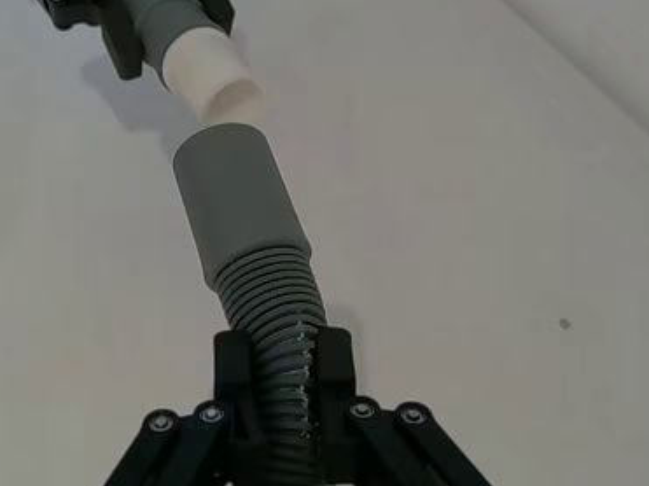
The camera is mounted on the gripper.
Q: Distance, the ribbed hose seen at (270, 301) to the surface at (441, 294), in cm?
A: 18.2 centimetres
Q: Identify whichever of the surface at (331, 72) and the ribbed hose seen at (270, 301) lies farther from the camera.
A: the surface at (331, 72)
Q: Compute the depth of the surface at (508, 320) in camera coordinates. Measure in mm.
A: 333 millimetres
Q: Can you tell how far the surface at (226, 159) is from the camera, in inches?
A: 7.3 inches
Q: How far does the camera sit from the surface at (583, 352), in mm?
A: 328 millimetres
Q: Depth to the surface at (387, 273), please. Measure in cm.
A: 34.4 centimetres
